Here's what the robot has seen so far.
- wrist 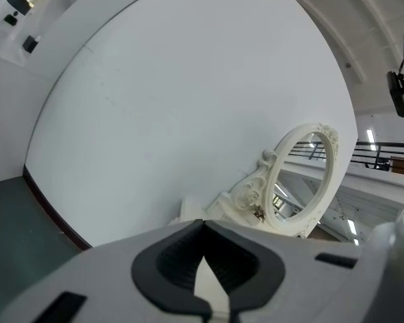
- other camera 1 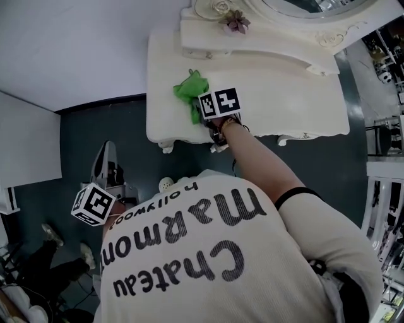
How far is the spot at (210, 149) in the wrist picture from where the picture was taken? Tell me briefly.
Roughly 55.2 cm from the viewpoint.
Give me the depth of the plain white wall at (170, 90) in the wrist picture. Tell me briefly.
49.9 cm, roughly.
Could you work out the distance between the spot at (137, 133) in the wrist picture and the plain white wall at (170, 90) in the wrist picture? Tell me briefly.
Around 24.0 cm.
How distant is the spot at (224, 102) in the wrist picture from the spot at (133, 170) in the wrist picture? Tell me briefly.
Around 51.1 cm.
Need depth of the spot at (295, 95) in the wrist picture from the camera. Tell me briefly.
Depth: 56.4 cm.
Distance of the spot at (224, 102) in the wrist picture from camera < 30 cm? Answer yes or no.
No.
